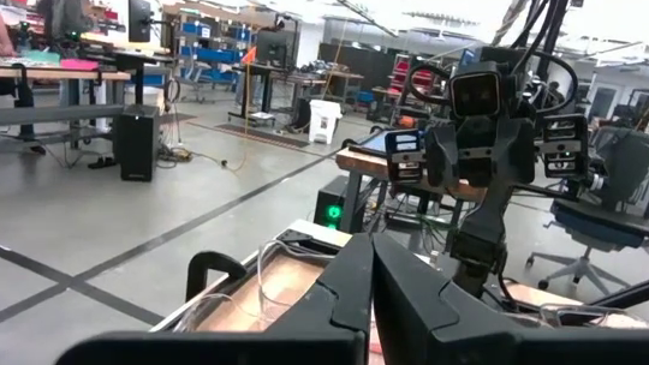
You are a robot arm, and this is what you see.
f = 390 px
depth from camera for the surface at (570, 268) 2.74 meters
Camera distance of the surface at (144, 126)? 3.32 meters
Who's closer to the camera, the surface at (11, 233) or the surface at (535, 120)? The surface at (535, 120)
i need the depth for the surface at (197, 238) 2.65 meters
Please tell me the depth of the surface at (612, 263) as seen from the camera. 3.00 meters
Can you tell how far the surface at (307, 264) is from the camera? 0.76 meters
How much is the distance from the surface at (144, 126) to the surface at (535, 120)? 3.44 meters
